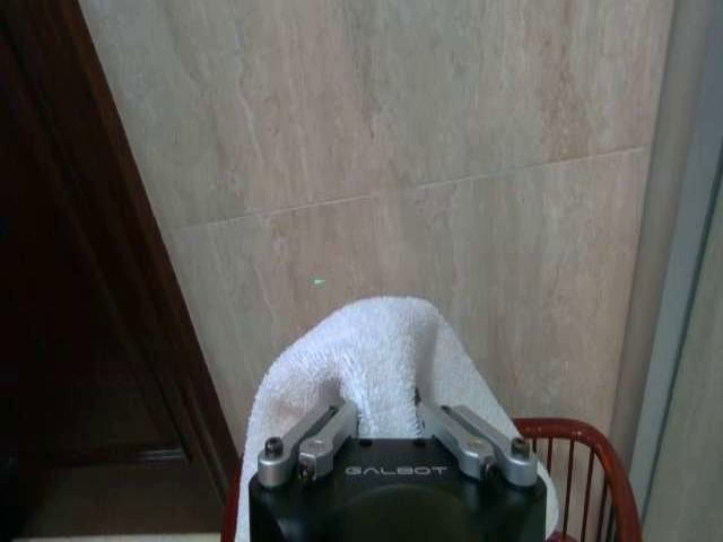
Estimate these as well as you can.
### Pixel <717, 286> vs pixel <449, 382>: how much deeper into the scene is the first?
13.7 cm

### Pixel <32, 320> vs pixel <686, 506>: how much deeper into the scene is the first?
24.5 cm

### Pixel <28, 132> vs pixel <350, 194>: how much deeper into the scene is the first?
14.0 cm

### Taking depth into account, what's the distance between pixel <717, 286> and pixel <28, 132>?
88.2 cm

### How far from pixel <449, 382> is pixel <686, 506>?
48.5 cm

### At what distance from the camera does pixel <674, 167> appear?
33.0 cm

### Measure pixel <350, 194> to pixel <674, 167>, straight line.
31.1 cm

